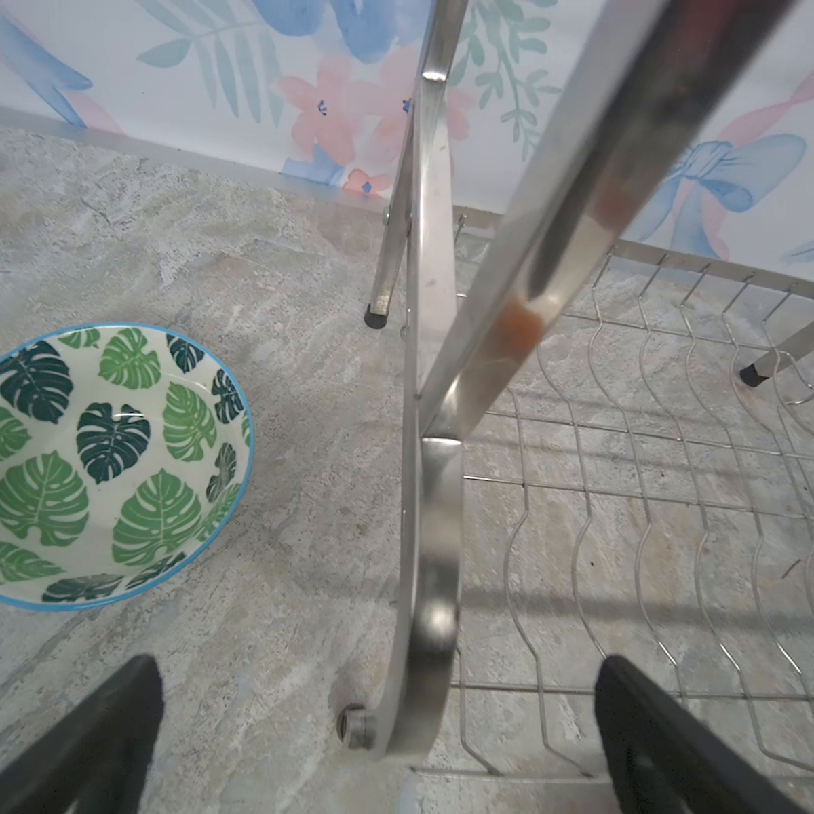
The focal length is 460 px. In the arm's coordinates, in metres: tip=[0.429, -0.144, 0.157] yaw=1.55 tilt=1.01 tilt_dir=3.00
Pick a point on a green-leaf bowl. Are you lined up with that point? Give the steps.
Green-leaf bowl: at (88, 464)
Going straight down, the gripper lands at: (321, 695)
Error right in the image ≈ -0.125 m
Error up in the image ≈ 0.095 m
Image right, in the arm's axes = (cos(yaw), sin(yaw)) = (cos(1.55), sin(1.55)) = (0.021, 1.000)
Image up, in the arm's axes = (-sin(yaw), cos(yaw)) = (-1.000, 0.021)
Move = error right * image right + error up * image up = -0.125 * (0.021, 1.000) + 0.095 * (-1.000, 0.021) = (-0.098, -0.123) m
Target = tip + move = (0.429, -0.144) + (-0.098, -0.123) = (0.331, -0.267) m
Distance to move = sqrt((-0.098)^2 + (-0.123)^2) = 0.157 m
Lined up (within 0.02 m)? 0.157 >= 0.02, so no
